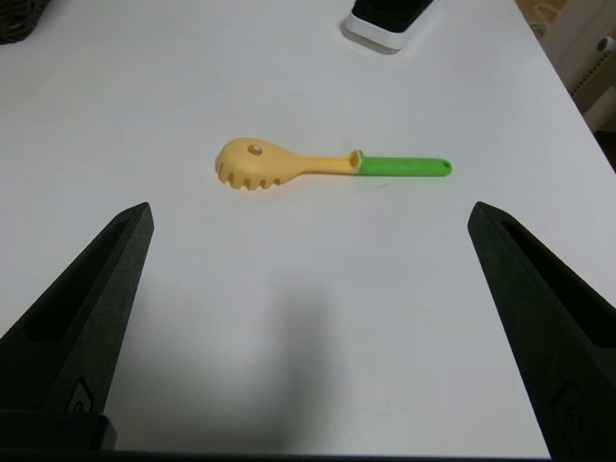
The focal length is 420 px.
### In this image, which is closer: pixel 233,439 or pixel 427,71? Return JSON.
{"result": "pixel 233,439"}

### In this image, which is closer: pixel 260,360 or pixel 138,174? Return JSON.
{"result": "pixel 260,360"}

### In this image, which is closer: pixel 141,323 or pixel 586,163? Return JSON.
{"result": "pixel 141,323"}

### Kindly provide the distance between pixel 427,71 and pixel 141,323. [centimetres] Return JSON.
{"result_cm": 35.1}

### What's the distance from my viewpoint to pixel 570,328? [centimetres] Return JSON.
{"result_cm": 8.5}

### How far is pixel 138,174 located from pixel 233,439? [centimetres] Return JSON.
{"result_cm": 17.9}

### So how far is pixel 260,360 from pixel 586,163? [centimetres] Return JSON.
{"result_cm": 33.8}

